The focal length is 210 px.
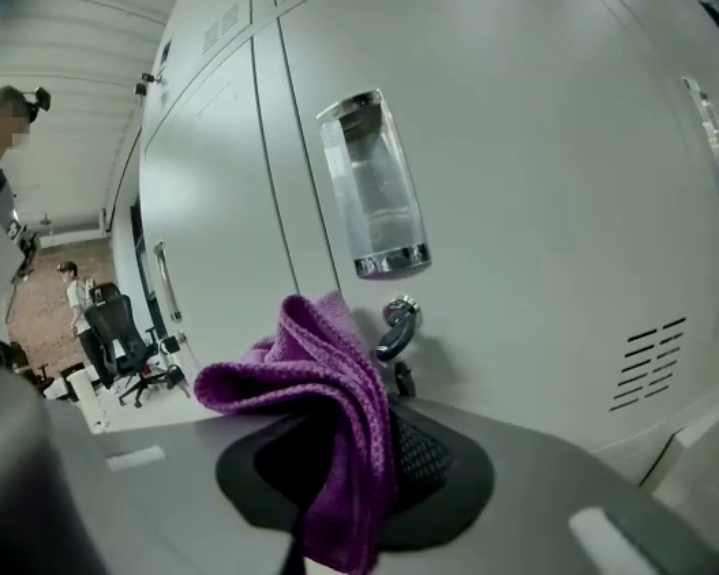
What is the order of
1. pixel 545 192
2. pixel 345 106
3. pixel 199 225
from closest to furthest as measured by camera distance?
pixel 545 192 → pixel 345 106 → pixel 199 225

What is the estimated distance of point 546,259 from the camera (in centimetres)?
8.1

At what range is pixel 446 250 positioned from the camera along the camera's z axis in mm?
99

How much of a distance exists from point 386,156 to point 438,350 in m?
0.113

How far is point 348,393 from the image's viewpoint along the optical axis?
0.078 m

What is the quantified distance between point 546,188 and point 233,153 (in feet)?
0.692

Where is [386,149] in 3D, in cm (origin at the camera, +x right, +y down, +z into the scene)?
(1.4, -7.5, 9.9)

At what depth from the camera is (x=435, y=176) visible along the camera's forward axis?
0.094m

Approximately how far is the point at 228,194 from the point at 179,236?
0.106 meters

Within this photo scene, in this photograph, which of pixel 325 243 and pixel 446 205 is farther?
pixel 325 243

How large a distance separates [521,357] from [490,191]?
0.301ft

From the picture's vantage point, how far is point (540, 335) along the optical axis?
0.290 feet

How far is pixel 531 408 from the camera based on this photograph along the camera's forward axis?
96 millimetres

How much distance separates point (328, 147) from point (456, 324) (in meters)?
0.127

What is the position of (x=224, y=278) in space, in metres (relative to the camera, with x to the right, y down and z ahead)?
(-0.121, -0.008, 0.167)

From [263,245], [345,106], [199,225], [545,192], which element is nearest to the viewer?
[545,192]

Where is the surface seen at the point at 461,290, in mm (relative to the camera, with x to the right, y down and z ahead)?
(53, 2, 101)

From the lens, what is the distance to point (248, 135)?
12.8 centimetres

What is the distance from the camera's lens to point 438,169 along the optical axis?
0.303 ft

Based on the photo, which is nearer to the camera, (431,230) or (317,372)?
(317,372)

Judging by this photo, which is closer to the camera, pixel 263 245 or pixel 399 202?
pixel 399 202

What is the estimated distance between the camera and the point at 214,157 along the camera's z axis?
145 millimetres

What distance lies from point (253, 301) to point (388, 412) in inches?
5.23
